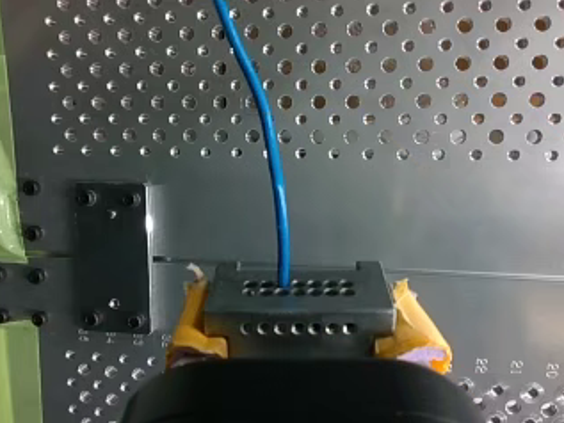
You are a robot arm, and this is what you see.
**What is the depth value of point (134, 278) (cm)?**
35.1 cm

**Estimate the distance that separates point (413, 50) and point (178, 130). (in cm)**
14.7 cm

**Tell me how far it is between point (134, 278) and point (426, 183). (in cm)**
19.4 cm

**Is point (413, 50) at less than 44 cm from the camera?**
Yes

**How far away does point (148, 310) sit from the point where this was shot (cm)?**
35.0 cm

**Say the depth of point (178, 130). (in cm)**
33.5 cm

